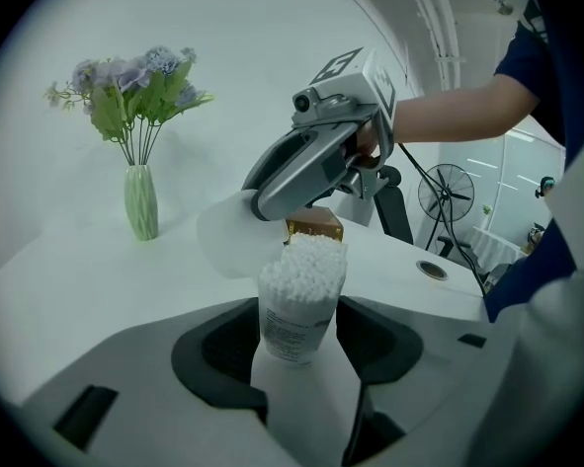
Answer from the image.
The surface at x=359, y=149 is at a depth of 12.4 centimetres.
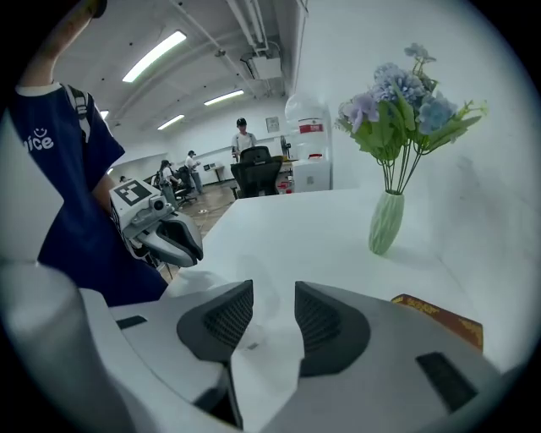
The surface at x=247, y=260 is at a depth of 27.7 centimetres.
